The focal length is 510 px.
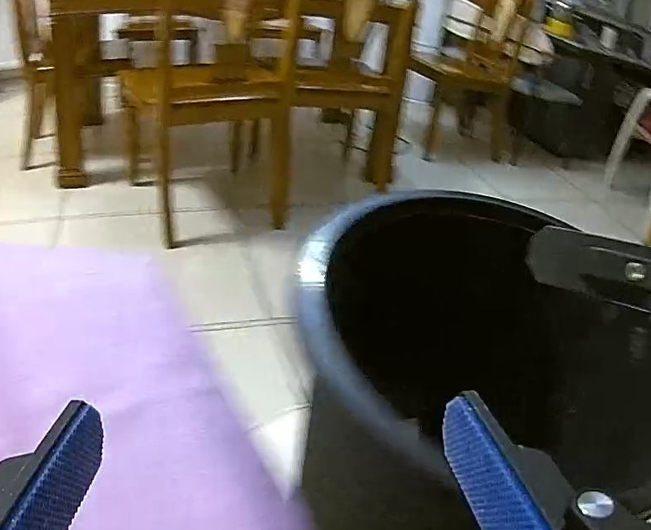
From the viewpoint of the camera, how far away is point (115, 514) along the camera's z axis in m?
0.158

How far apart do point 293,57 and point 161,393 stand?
144.8 cm

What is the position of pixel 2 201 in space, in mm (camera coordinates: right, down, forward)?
(-1232, -250, 1686)

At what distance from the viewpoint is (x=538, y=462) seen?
0.087 meters

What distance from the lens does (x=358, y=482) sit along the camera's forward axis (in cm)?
23.2

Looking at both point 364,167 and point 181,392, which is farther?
point 364,167

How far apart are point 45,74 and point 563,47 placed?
9.004ft

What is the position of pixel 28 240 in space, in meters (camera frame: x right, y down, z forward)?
(-0.983, -0.084, 1.512)

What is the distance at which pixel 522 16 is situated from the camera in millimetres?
2387

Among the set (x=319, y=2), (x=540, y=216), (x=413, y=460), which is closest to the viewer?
(x=413, y=460)

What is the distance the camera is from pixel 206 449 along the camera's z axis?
0.621 ft

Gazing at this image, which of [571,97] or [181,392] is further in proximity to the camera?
[571,97]

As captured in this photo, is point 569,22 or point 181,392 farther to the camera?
point 569,22

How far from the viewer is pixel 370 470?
0.218 metres

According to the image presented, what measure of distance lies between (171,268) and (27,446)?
4.544ft

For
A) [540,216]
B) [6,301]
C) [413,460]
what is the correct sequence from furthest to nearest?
[540,216], [6,301], [413,460]

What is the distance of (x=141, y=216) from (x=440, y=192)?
1524mm

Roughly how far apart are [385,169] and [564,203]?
1.065 metres

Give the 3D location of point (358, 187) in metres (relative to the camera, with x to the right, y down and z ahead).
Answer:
(0.143, -0.327, 2.166)

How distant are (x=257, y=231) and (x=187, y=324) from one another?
1.514 metres

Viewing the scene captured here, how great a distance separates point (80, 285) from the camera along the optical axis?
257mm

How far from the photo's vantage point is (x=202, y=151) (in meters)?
2.255

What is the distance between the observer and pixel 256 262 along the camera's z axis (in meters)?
1.607
